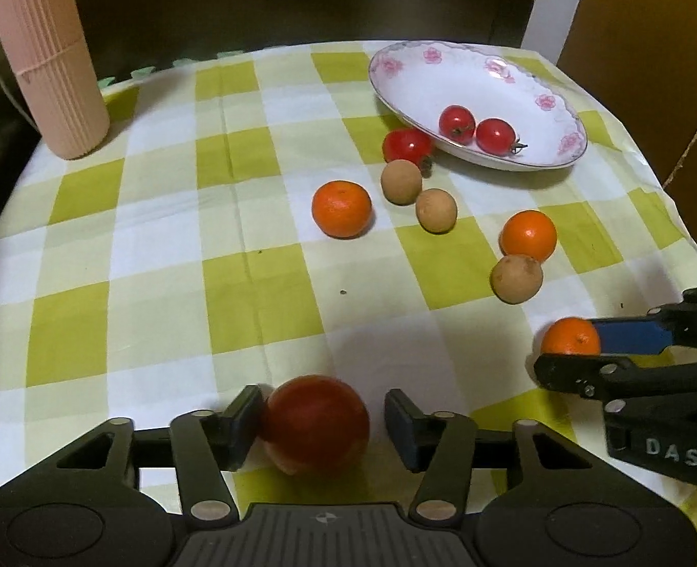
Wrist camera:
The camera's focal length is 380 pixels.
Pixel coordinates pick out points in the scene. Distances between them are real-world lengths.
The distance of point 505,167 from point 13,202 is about 365 mm.
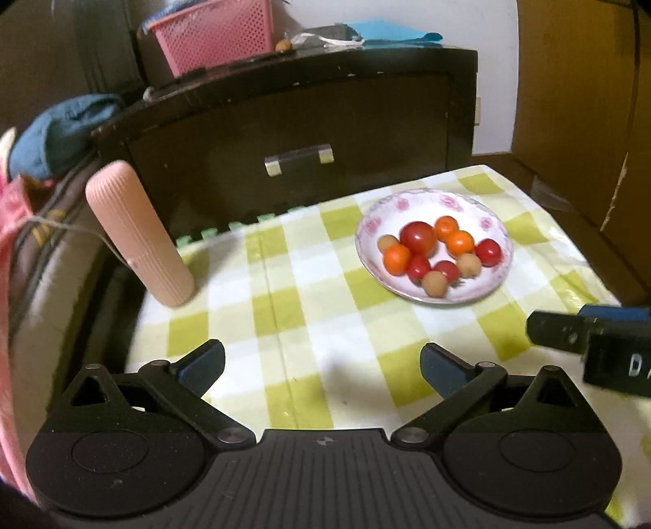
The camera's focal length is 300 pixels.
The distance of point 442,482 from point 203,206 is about 451 mm.
